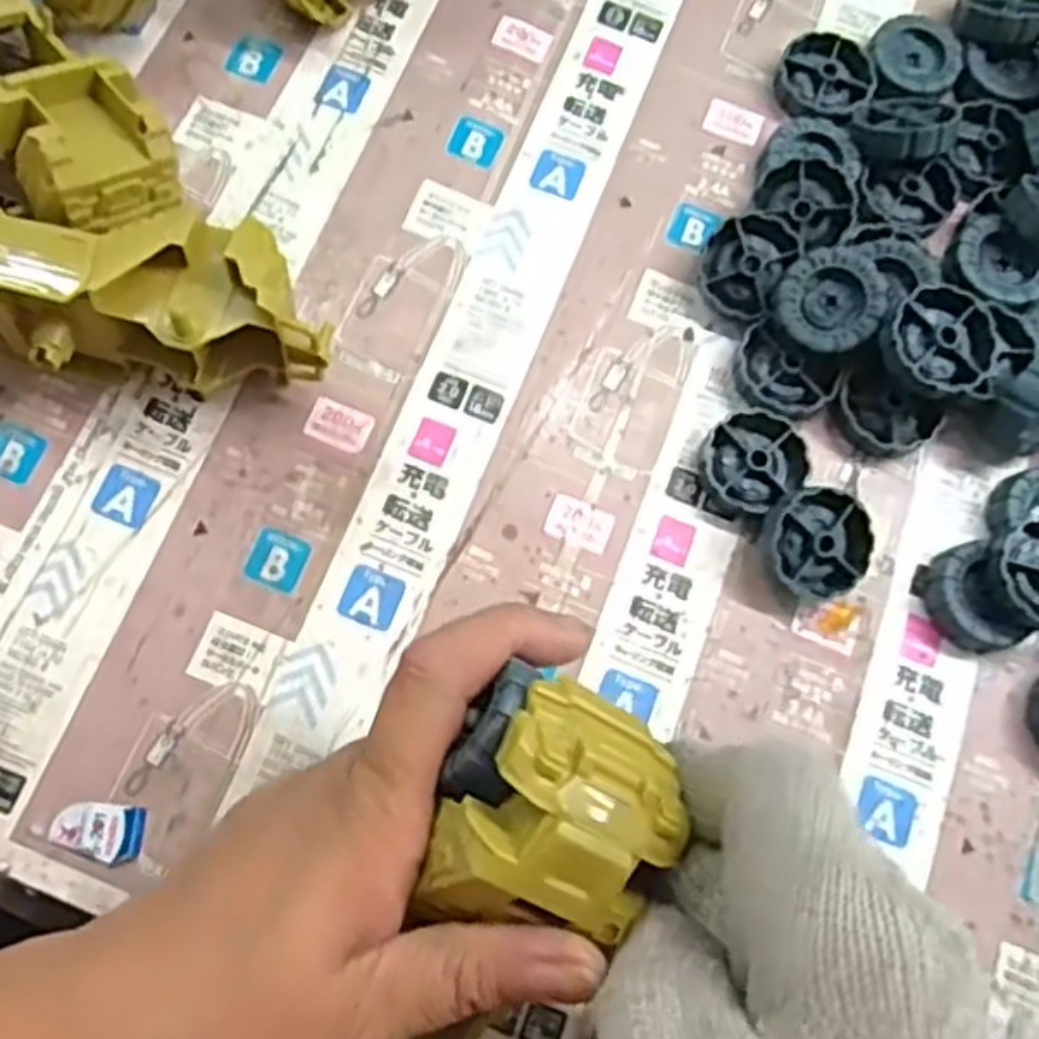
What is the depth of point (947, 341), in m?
0.356
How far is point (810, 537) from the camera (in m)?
0.357
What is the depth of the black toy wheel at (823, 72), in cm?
42.4
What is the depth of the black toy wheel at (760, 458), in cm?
37.7
